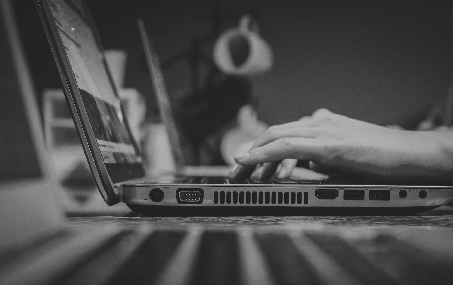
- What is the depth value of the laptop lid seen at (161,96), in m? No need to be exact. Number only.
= 0.54
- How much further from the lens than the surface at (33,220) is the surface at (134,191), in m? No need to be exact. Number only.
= 0.04
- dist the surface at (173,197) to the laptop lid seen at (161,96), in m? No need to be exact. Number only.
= 0.32
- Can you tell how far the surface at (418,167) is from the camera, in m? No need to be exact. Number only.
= 0.25
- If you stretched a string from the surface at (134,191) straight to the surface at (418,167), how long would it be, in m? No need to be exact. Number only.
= 0.16
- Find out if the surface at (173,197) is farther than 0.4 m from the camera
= No.
